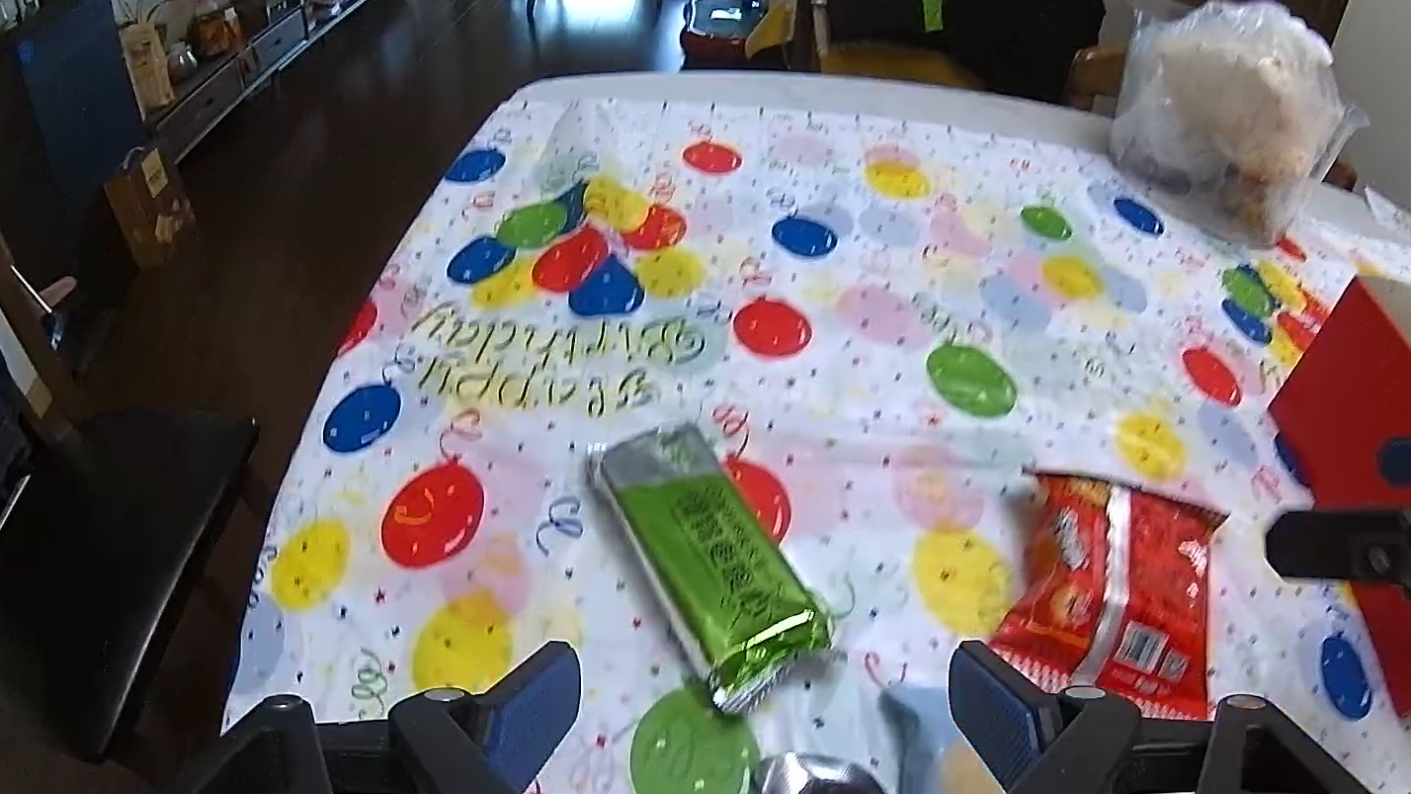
Input: How wide does the green bar at column 710, row 566 measure, in millimeters? A rough figure will do. Write numbers in words.
Output: forty-five millimetres
Input: Find the real distance, not the image one, between the green bar at column 710, row 566 and the desk at column 873, row 116. Use millimeters. A rough figure will do. Write numbers in words.
Output: four hundred forty-six millimetres
Input: Looking at this photo, what's the depth of the green bar at column 710, row 566, in millimeters? A rough figure will do. Write numbers in words.
Output: two hundred sixty millimetres
